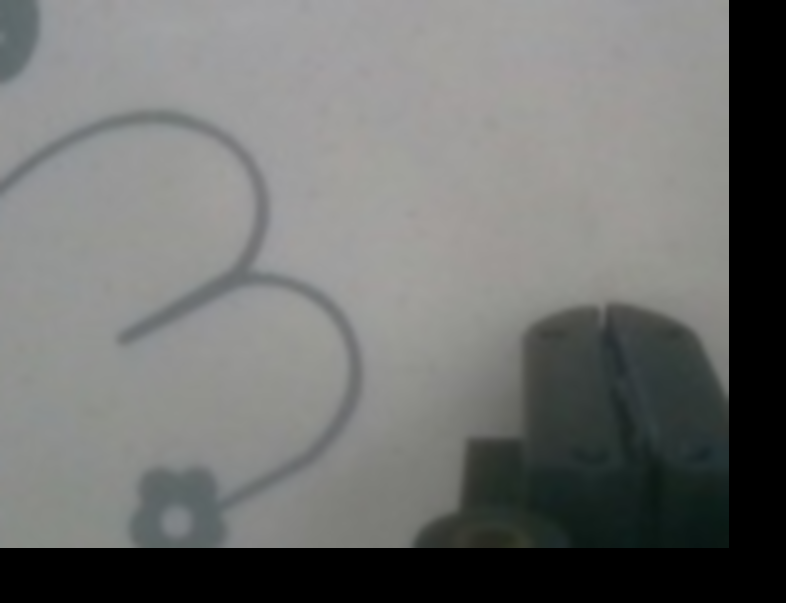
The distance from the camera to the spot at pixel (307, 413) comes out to 4.6 in.
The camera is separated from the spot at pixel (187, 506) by 4.6 in.
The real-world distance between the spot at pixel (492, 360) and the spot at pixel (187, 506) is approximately 1.6 in.
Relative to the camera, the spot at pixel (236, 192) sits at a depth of 4.8 in.
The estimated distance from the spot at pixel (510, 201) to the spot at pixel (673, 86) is 1.0 in.
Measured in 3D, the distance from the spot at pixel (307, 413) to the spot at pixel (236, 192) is 1.1 in.
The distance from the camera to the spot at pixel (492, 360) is 4.4 in.
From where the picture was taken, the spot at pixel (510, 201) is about 4.6 in away.
